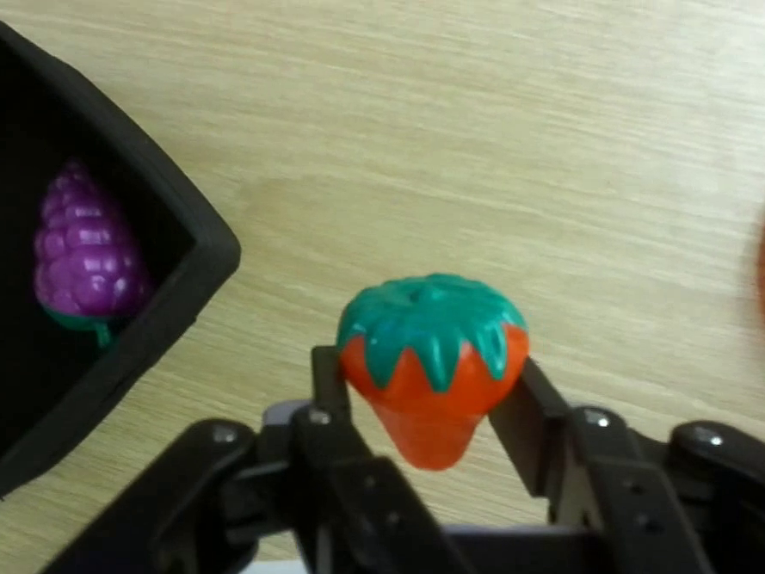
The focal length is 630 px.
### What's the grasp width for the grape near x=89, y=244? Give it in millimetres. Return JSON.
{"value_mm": 43}

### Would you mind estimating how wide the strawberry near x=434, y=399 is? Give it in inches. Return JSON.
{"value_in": 1.7}

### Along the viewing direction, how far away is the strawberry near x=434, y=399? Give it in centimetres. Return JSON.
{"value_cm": 14.1}

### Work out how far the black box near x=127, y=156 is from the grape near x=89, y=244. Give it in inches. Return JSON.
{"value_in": 1.7}

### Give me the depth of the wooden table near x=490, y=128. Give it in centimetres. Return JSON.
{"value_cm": 27.9}

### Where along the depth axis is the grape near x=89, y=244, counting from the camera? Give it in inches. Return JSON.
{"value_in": 10.2}

